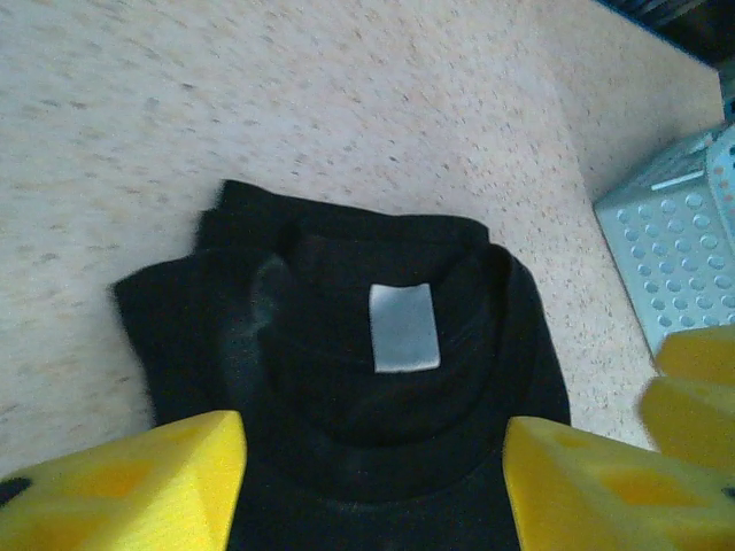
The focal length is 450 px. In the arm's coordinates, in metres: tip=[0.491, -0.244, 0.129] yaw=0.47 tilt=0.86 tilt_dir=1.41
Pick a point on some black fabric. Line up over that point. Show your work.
Black fabric: at (369, 459)
Spot straight below the gripper: (254, 406)
Gap right in the image ≈ 0.047 m
Gap up in the image ≈ -0.023 m
Image right, in the arm's axes = (cos(yaw), sin(yaw)) = (cos(0.47), sin(0.47)) = (0.892, 0.453)
Image up, in the arm's axes = (-sin(yaw), cos(yaw)) = (-0.453, 0.892)
Move = gap right * image right + gap up * image up = 0.047 * (0.892, 0.453) + (-0.023) * (-0.453, 0.892) = (0.052, 0.001) m
New position = tip + move = (0.491, -0.244) + (0.052, 0.001) = (0.543, -0.243) m
Length of the move = sqrt(0.052^2 + 0.001^2) = 0.052 m
Lined up to begin with (within 0.02 m)? 0.052 >= 0.02, so no
